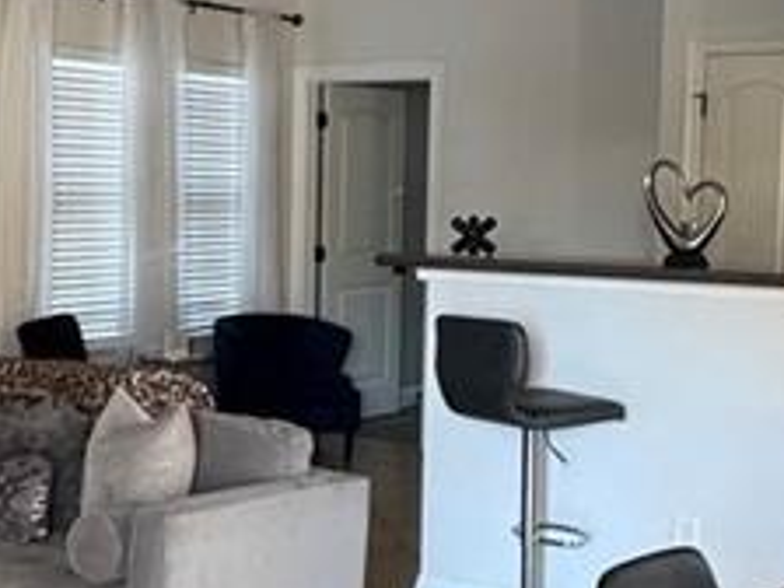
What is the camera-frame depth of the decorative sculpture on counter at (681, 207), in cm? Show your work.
Opposite edges: (673, 159), (673, 270)
Actual size across the line of sight ~ 35.8 cm
Apparent size = 270 - 159 = 111 px
Focal length ~ 1440 px
Distance from the camera = focal length * actual size / apparent size = 1440 * 35.8 / 111 = 464.4 cm
